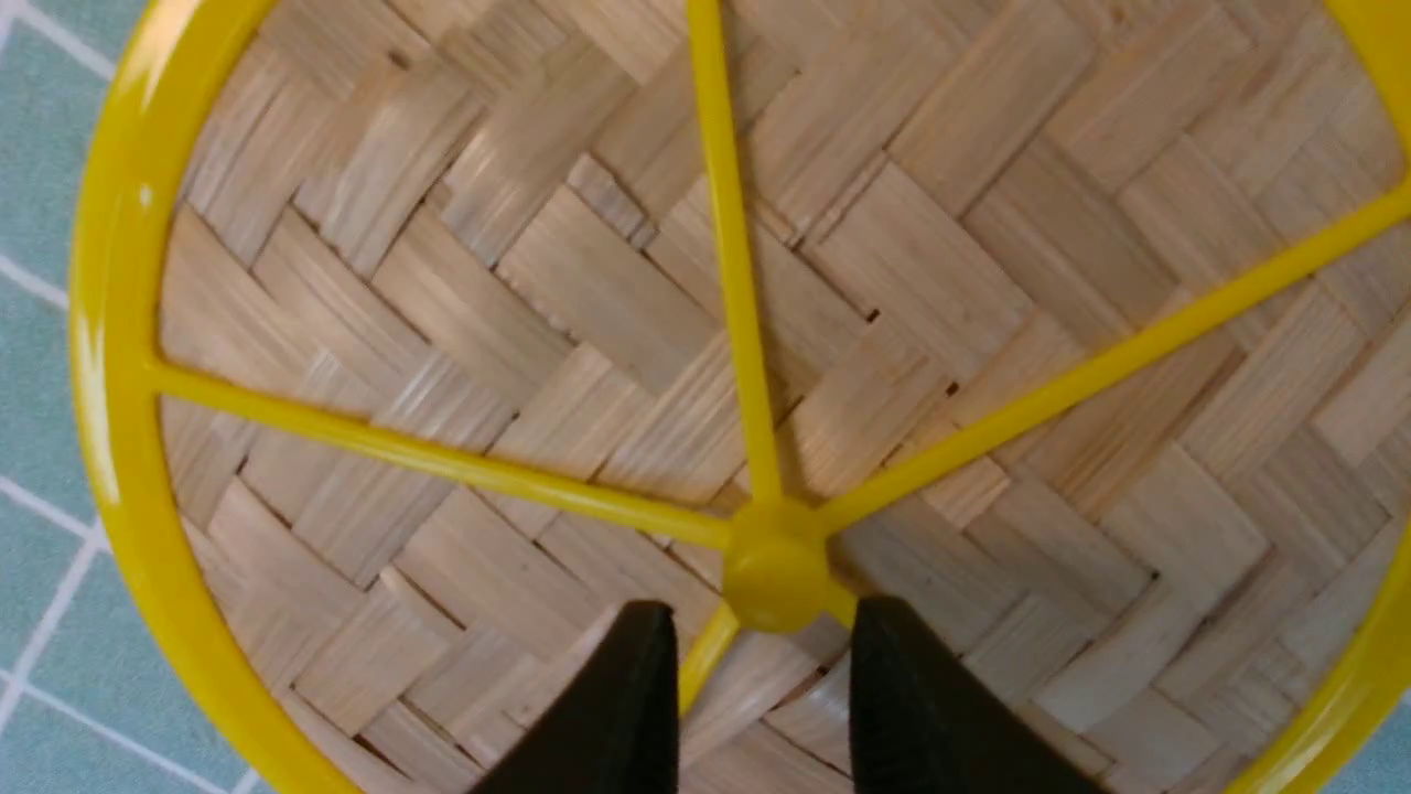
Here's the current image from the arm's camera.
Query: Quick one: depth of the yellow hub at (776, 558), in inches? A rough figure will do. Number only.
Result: 5
